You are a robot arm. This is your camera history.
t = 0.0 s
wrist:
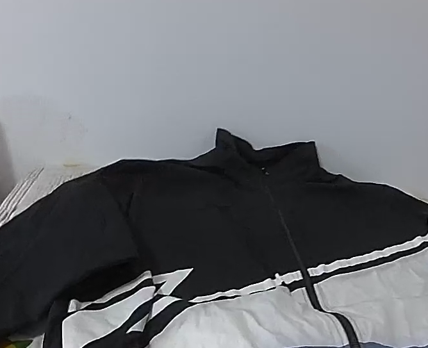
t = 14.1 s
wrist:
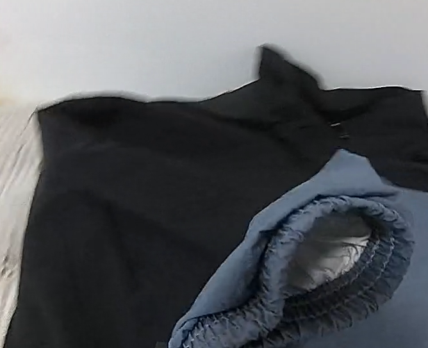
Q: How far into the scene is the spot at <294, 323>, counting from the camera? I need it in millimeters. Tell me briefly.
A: 86 mm.
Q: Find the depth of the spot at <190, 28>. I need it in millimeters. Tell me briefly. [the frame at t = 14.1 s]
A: Estimated at 344 mm.
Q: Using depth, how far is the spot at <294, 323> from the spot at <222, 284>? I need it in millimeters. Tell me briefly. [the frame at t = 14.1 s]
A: Looks like 20 mm.
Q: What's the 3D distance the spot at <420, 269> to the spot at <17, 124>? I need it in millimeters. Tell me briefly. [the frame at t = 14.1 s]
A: 358 mm or so.
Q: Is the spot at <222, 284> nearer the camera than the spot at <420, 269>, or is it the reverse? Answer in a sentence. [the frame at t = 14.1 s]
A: The spot at <222, 284> is the nearer one.
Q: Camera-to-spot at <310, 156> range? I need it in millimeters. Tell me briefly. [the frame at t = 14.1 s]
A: 351 mm.
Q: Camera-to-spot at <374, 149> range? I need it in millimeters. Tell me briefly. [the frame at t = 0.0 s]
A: Around 759 mm.
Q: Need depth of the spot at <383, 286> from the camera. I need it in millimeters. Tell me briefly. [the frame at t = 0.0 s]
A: 459 mm from the camera.
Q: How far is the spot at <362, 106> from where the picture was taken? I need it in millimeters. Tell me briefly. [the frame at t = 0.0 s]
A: Approximately 723 mm.
